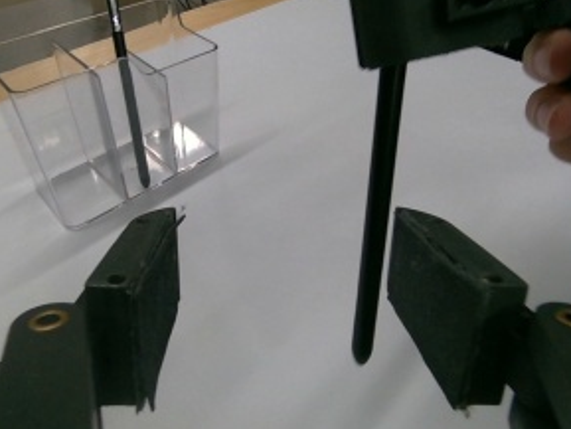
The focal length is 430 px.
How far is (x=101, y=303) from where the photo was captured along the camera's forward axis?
0.070 meters

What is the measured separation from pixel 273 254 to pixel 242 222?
1.29 inches

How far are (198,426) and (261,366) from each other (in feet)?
0.136

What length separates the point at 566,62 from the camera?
14.5 cm

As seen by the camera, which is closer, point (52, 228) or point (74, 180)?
point (74, 180)

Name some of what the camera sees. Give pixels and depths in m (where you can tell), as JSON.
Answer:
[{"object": "clear two-compartment container", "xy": [109, 127]}, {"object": "thin dark brush", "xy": [129, 97], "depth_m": 0.236}]

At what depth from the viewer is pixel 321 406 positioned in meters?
0.206

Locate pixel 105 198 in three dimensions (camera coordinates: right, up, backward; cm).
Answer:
(-11.7, 1.0, -26.7)

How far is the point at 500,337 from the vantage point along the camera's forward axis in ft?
0.241

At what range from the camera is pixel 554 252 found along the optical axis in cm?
29.0

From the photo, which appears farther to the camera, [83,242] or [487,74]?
[487,74]

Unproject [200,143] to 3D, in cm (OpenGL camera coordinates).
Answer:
(-6.2, 5.2, -30.6)

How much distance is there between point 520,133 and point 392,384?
270mm

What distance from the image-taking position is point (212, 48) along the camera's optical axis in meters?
0.270

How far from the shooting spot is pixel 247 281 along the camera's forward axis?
0.823 feet

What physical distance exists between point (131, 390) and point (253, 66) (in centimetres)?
40.1

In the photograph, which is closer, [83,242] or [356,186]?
[83,242]

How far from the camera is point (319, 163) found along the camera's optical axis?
1.091 feet
